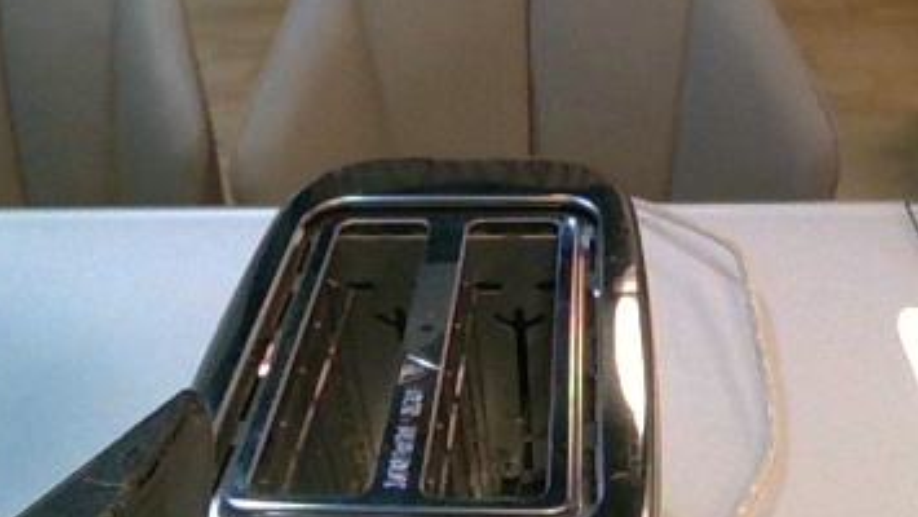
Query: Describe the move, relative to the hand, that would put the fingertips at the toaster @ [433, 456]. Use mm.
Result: Left: 45 mm, down: 162 mm, forward: 167 mm
